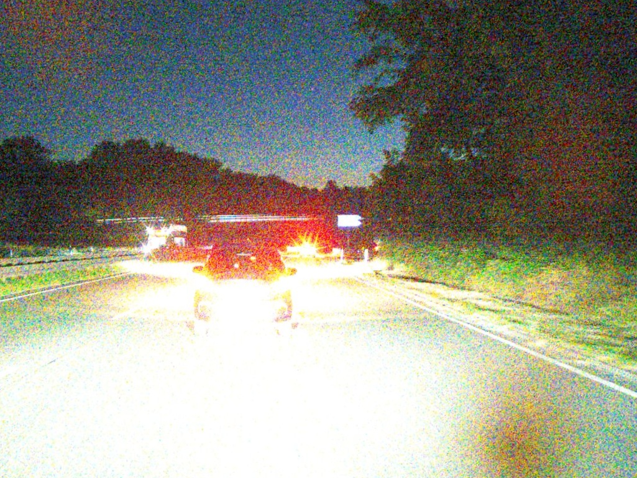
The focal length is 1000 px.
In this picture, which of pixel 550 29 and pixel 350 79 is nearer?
pixel 550 29

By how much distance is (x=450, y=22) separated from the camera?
3431 cm

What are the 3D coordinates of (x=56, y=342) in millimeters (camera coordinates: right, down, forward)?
(-4026, 1517, 15203)

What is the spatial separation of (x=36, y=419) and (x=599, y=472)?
4.69 meters

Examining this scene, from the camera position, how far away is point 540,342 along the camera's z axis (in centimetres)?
1582

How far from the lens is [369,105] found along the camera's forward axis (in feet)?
162

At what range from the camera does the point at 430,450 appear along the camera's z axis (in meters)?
7.75

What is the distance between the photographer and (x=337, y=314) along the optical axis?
22.5 m

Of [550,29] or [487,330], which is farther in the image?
[550,29]

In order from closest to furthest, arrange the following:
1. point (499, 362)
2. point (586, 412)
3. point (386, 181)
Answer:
point (586, 412) < point (499, 362) < point (386, 181)

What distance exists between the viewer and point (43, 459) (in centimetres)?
704

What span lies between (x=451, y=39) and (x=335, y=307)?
42.2ft

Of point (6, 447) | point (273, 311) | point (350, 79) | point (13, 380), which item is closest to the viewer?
point (6, 447)

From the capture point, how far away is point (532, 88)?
26.5 meters

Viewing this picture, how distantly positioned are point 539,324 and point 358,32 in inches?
1297

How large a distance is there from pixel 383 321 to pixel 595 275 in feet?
20.9

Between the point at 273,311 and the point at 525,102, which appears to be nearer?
the point at 273,311

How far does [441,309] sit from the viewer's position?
80.1 ft

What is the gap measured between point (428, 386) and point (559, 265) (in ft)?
58.0

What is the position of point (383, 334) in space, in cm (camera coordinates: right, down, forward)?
(113, 158, 1750)

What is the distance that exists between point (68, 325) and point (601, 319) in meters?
10.5

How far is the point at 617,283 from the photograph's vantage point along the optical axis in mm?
23577

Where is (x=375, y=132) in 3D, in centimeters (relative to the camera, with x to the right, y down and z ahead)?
(278, -495, 4929)
